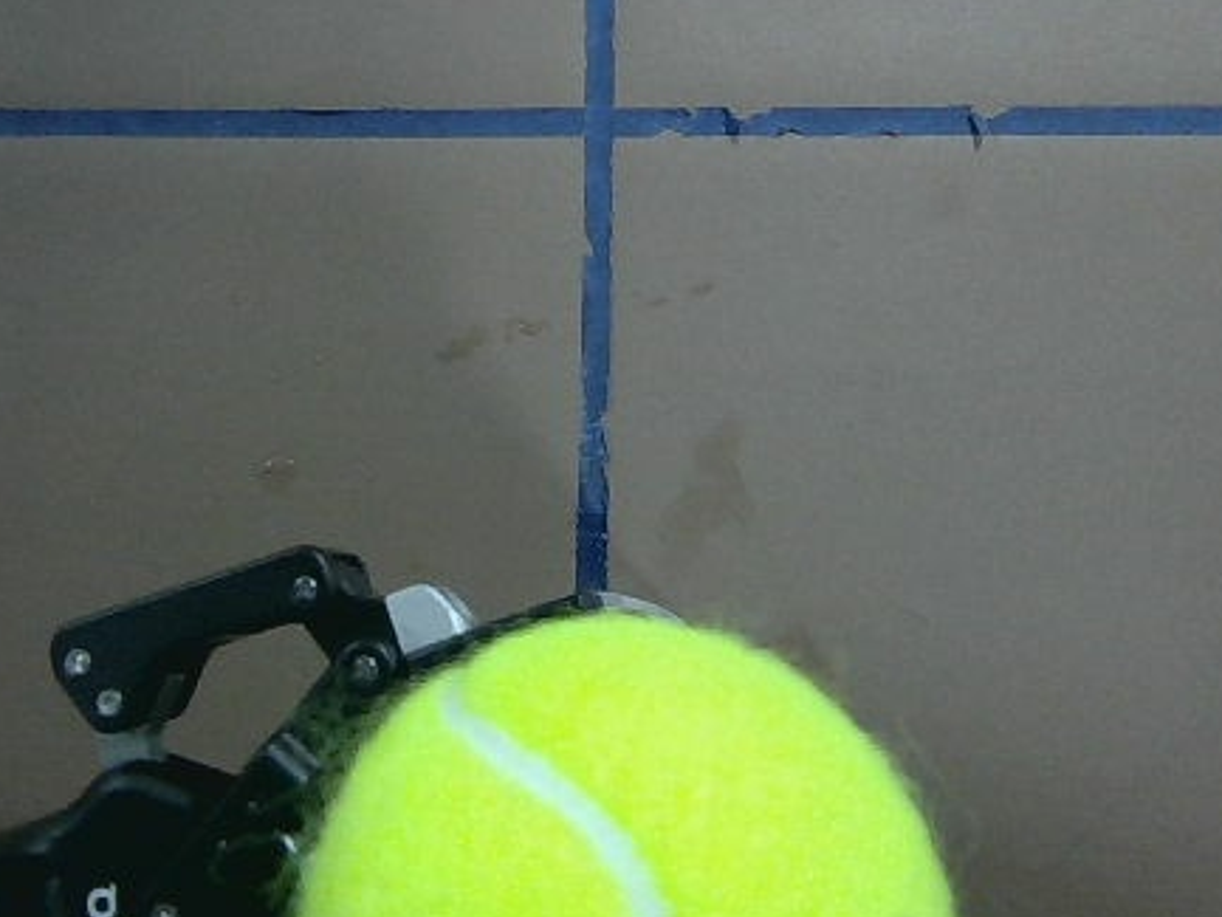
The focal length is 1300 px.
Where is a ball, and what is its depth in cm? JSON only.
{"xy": [613, 819], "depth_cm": 14.4}
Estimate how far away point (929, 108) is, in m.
0.444
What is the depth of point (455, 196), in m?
0.455
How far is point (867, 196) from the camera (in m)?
0.443
